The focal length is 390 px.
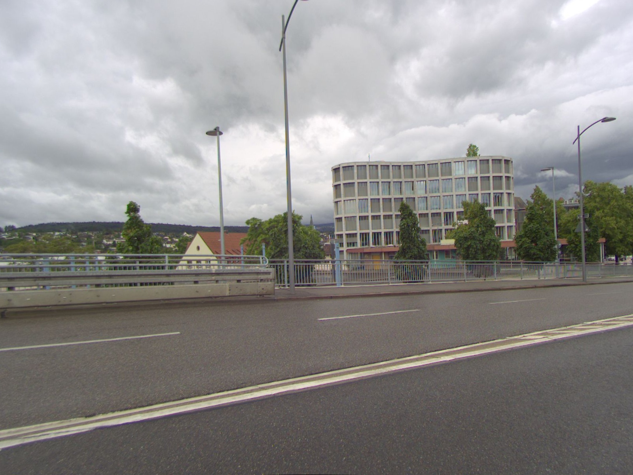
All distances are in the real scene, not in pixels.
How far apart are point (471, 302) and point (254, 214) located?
51.9m

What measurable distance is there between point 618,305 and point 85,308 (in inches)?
529

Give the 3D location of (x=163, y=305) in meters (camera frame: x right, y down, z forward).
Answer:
(-3.87, 1.64, 9.75)

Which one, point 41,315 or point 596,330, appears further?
point 41,315

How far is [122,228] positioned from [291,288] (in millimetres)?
5735

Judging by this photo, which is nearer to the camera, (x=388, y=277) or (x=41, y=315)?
(x=41, y=315)

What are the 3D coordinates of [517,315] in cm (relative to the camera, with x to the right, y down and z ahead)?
(445, 166, 869)

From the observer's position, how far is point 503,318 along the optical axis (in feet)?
27.5

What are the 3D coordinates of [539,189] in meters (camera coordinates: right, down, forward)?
(34.35, -7.17, 60.43)

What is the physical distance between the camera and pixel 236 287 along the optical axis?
1094 centimetres

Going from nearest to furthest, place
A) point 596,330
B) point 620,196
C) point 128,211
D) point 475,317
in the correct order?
point 596,330 < point 475,317 < point 128,211 < point 620,196

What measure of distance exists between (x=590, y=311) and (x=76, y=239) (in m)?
62.6

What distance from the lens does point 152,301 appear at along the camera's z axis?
966 centimetres

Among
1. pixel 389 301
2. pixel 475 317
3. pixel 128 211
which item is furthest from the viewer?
pixel 128 211

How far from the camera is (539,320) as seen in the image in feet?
26.4

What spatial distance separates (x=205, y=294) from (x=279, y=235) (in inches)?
206

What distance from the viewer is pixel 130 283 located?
11.8 metres

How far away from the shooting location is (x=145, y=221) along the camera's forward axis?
12710 millimetres

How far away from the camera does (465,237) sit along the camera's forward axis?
22.0 meters

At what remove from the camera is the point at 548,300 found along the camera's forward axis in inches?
448

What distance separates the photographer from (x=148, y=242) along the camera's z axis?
40.8 feet

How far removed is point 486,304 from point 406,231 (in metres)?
8.30
